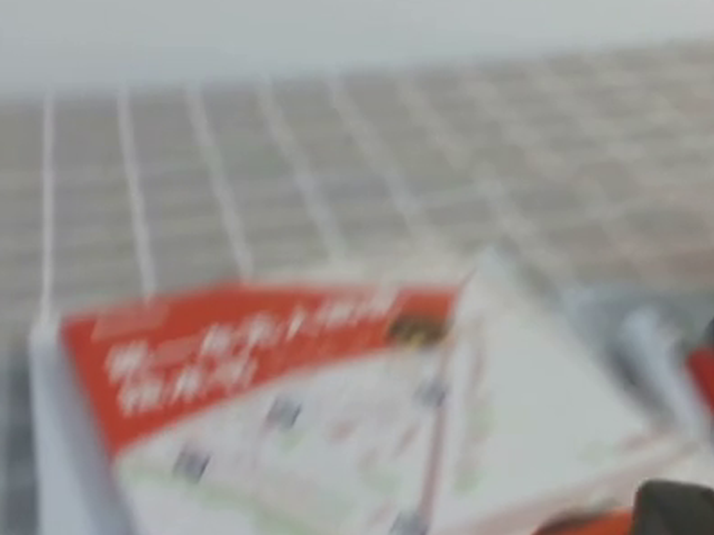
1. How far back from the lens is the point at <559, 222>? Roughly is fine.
561 millimetres.
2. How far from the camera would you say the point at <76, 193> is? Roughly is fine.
602 millimetres.
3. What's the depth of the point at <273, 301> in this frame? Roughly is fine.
441 millimetres.
